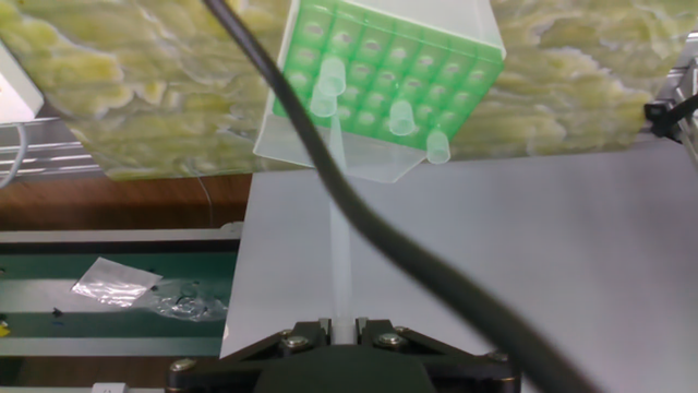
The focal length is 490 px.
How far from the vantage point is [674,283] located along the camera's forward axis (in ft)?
2.042

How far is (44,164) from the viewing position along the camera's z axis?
0.566 m

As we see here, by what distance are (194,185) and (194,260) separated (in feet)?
3.224

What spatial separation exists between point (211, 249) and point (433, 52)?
74.6 centimetres

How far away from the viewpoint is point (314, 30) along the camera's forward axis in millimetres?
262

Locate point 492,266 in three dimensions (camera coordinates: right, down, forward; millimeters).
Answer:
(183, 98, 645)

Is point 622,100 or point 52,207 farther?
point 52,207

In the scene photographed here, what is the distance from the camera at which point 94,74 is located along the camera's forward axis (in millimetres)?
455

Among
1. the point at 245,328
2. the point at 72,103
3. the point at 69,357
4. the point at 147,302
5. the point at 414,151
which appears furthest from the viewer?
the point at 69,357

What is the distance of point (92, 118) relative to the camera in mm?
499

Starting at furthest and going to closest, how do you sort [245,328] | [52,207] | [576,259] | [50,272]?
[52,207] → [50,272] → [576,259] → [245,328]

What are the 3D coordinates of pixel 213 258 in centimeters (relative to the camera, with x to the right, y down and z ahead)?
(-26.3, 12.5, 93.3)

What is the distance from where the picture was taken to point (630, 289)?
620 mm

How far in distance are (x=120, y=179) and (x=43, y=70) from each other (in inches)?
6.38

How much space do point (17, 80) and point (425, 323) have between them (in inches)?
19.65

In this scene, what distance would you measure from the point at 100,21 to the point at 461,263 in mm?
486

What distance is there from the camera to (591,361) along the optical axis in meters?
0.578

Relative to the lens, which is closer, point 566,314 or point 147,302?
point 566,314

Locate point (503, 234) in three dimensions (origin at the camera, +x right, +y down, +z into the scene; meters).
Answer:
(0.204, 0.057, 0.667)

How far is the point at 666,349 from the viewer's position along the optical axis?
0.580 metres

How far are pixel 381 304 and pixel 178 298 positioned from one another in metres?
0.590

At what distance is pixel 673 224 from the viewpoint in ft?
2.176

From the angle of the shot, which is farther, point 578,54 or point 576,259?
point 576,259
